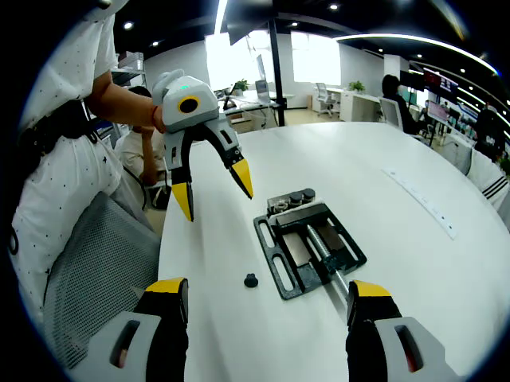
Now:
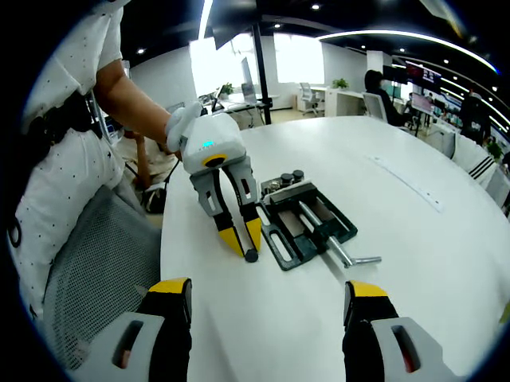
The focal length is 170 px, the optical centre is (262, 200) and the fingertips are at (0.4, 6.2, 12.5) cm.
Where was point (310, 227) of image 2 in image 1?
[317, 254]
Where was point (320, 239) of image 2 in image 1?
[326, 272]
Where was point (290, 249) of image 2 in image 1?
[292, 277]
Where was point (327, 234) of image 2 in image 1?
[334, 268]
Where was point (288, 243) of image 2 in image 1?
[291, 271]
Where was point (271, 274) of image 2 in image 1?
[271, 301]
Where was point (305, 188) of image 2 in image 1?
[316, 209]
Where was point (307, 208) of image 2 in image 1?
[315, 234]
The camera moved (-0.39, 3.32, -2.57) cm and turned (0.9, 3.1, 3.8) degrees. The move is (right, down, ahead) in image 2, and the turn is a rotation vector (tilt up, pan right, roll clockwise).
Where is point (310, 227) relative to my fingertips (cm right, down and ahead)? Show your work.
In image 1: (317, 254)
Lens distortion: too large to triangulate
Estimated depth ~ 24.3 cm
Right of the camera ~ 7.2 cm
Down from the camera ~ 4.0 cm
Offset = (right, down, depth) - fingertips = (7.2, 4.0, 24.3) - (0.4, 6.2, 12.5) = (6.8, -2.2, 11.8) cm
Is that point where the fingertips would close? no
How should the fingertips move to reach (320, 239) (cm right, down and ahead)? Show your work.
In image 1: (326, 272)
Lens distortion: too large to triangulate
Estimated depth ~ 20.8 cm
Right of the camera ~ 7.6 cm
Down from the camera ~ 5.0 cm
Offset = (right, down, depth) - fingertips = (7.6, 5.0, 20.8) - (0.4, 6.2, 12.5) = (7.2, -1.2, 8.3) cm
Is that point where the fingertips would close? no
